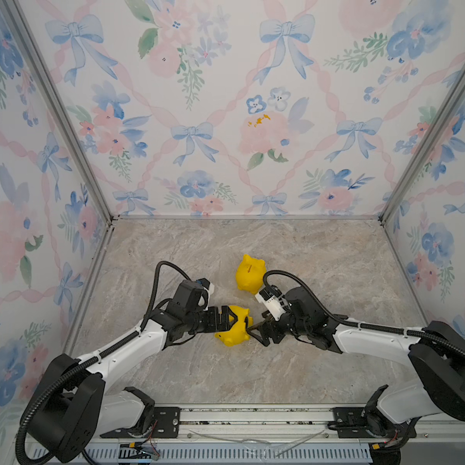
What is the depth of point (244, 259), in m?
0.97
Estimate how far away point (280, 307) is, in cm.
78.3
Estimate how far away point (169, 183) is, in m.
1.15
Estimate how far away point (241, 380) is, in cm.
83.2
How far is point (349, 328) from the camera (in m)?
0.61
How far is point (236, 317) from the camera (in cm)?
82.6
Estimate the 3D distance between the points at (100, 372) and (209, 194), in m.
0.85
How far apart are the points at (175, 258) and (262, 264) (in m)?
0.34
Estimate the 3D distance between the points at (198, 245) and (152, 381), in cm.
51.1
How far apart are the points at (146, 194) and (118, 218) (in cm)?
18.0
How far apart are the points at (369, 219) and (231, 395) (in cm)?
90.7
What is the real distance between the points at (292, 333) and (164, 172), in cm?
75.1
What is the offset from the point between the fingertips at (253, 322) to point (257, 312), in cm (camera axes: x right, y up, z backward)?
2.2, 1.0, -10.0
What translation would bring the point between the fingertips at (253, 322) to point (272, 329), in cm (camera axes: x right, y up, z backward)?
4.1, 0.7, 9.9
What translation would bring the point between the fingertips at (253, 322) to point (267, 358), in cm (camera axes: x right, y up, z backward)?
4.4, -10.9, -0.7
